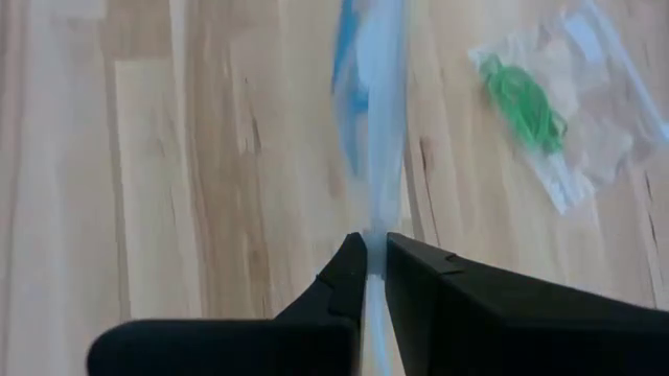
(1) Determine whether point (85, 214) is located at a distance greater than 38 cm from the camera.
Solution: No
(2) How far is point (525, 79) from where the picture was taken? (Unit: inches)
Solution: I'd say 12.0 in.
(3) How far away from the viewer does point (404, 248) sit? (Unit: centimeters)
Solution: 9.0 cm from the camera.
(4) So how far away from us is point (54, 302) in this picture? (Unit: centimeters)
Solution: Roughly 23.8 cm from the viewpoint.
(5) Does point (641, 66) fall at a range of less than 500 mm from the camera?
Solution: Yes
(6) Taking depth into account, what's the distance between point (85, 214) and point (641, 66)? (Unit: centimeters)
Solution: Roughly 50.6 cm in a straight line.
